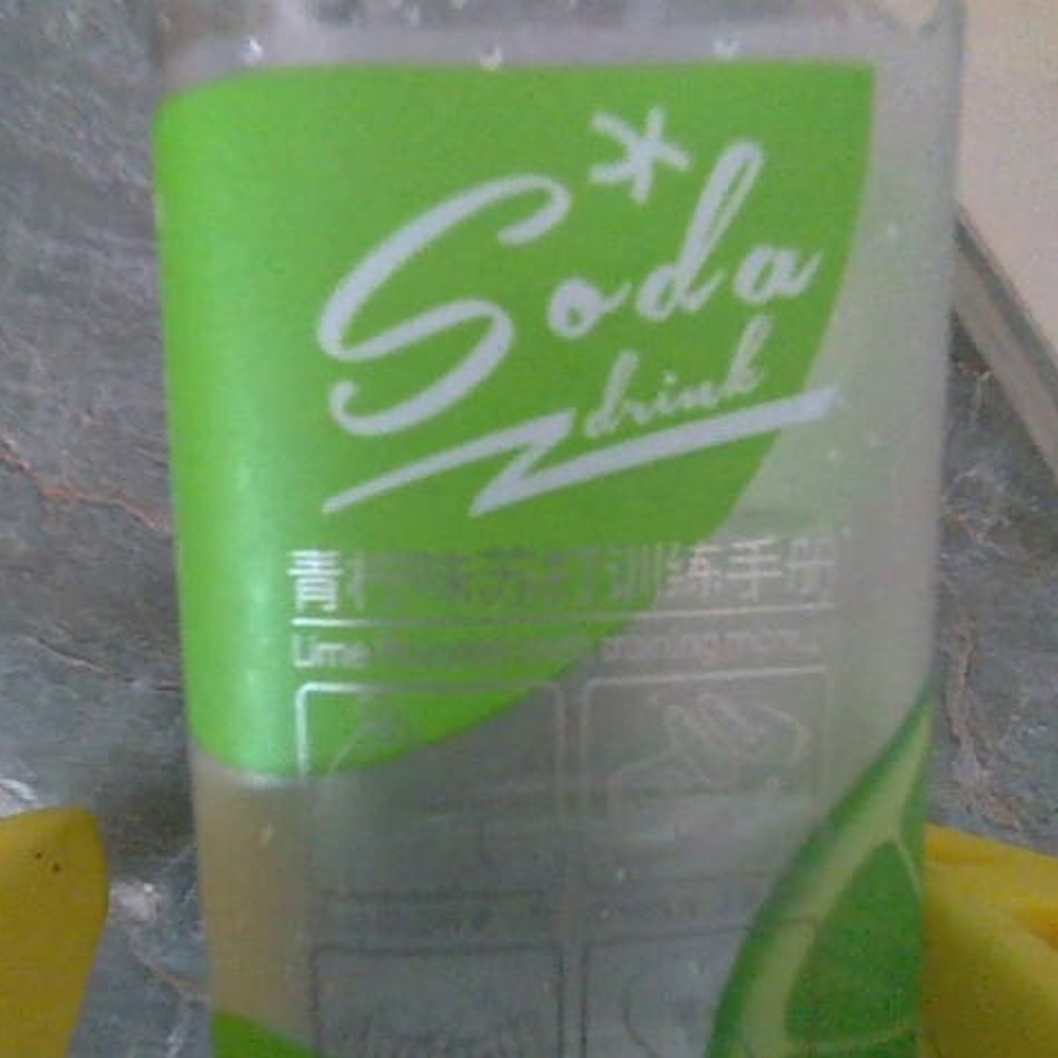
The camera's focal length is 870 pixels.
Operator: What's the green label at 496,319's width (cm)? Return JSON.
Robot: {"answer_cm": 4.8}
